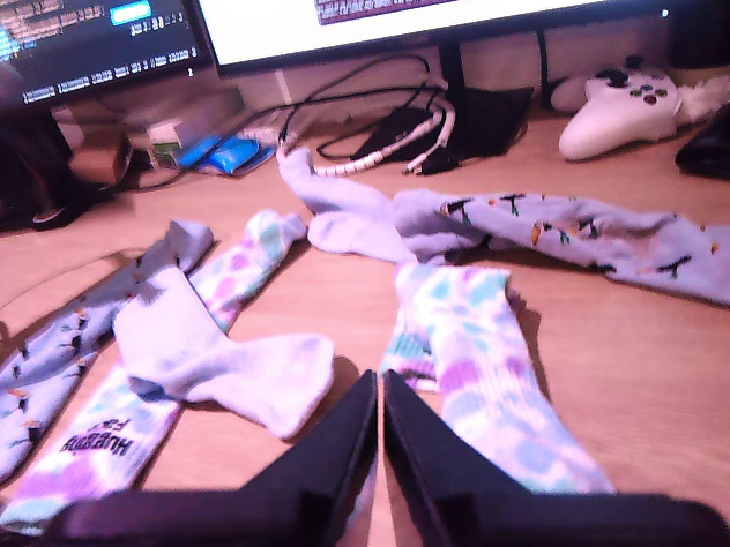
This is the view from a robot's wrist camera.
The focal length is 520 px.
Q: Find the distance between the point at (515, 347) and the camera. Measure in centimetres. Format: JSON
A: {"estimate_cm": 27.6}
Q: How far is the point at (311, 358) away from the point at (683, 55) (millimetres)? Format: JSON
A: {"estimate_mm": 465}
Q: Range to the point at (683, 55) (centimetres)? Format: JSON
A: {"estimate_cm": 50.1}
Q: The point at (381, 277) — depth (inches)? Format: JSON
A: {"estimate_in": 16.2}
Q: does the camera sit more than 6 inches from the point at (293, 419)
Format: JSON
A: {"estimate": true}
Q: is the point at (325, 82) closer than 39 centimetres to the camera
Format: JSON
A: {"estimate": false}
